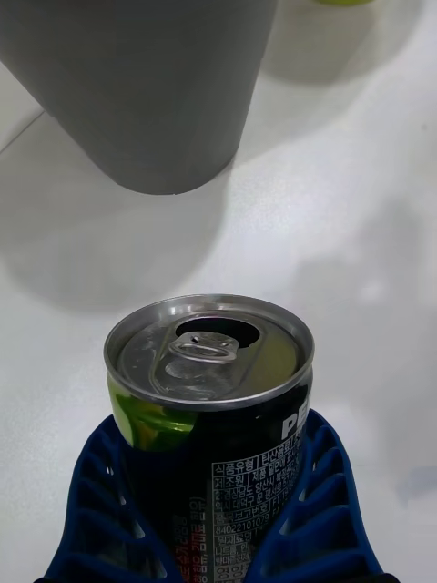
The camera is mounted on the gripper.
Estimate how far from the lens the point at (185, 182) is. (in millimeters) The camera is 321 mm from the point at (185, 182).
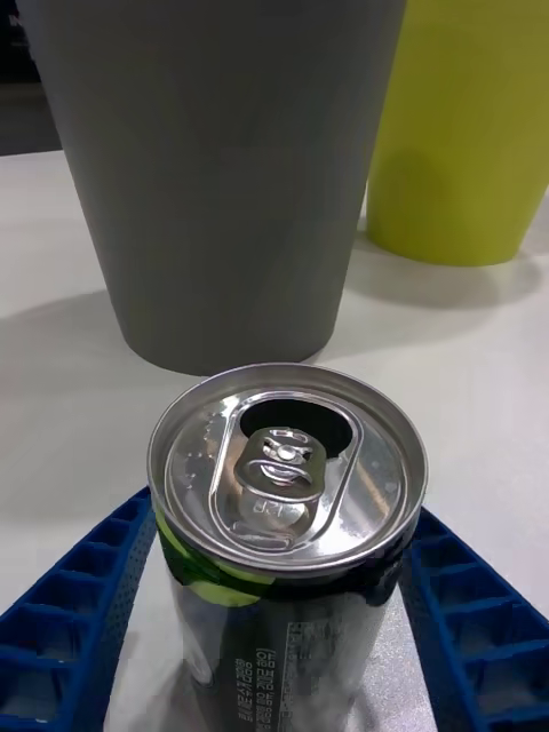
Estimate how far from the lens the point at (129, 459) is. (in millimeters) The camera is 222 mm from the point at (129, 459).
